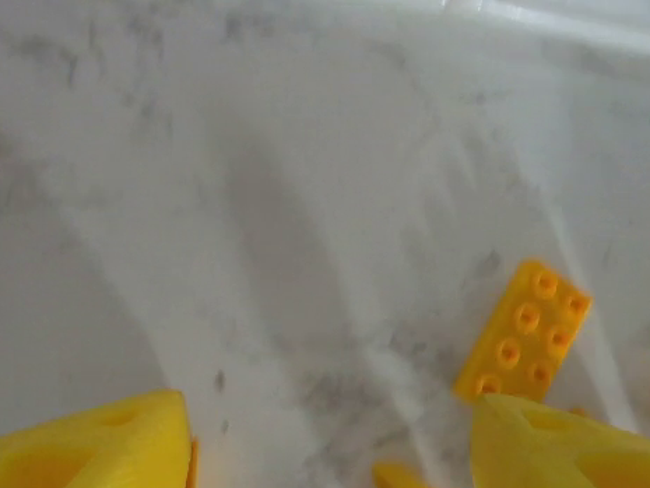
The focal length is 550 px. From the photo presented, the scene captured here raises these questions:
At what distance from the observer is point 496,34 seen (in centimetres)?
24.0

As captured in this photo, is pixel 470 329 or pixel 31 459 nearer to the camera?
pixel 31 459

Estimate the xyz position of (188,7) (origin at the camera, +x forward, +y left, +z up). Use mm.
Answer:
(216, 54, 93)

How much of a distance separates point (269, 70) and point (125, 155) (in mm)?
65

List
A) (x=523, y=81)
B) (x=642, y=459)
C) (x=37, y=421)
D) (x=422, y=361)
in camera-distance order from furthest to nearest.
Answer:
(x=523, y=81) → (x=422, y=361) → (x=37, y=421) → (x=642, y=459)

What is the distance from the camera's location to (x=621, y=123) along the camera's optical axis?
0.247 metres

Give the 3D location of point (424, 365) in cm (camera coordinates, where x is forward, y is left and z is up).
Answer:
(21.7, -3.9, -4.8)

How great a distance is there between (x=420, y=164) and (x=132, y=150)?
114 millimetres

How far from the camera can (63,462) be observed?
0.072 metres

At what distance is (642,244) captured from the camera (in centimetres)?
24.1

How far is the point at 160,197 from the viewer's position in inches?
8.09

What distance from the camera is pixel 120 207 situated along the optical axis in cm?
20.3

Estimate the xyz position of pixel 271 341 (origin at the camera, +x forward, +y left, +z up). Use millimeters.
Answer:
(207, 20, -37)

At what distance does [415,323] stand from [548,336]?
0.052m

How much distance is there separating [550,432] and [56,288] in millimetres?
175

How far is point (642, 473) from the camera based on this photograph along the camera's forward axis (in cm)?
6.9

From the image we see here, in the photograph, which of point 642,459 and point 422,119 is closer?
point 642,459

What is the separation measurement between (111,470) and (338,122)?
0.177 m

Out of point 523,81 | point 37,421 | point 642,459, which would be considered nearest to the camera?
point 642,459

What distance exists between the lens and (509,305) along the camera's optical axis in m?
0.217

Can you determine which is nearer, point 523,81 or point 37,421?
point 37,421

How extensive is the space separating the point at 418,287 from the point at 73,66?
158 mm

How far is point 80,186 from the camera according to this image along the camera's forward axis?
201 mm
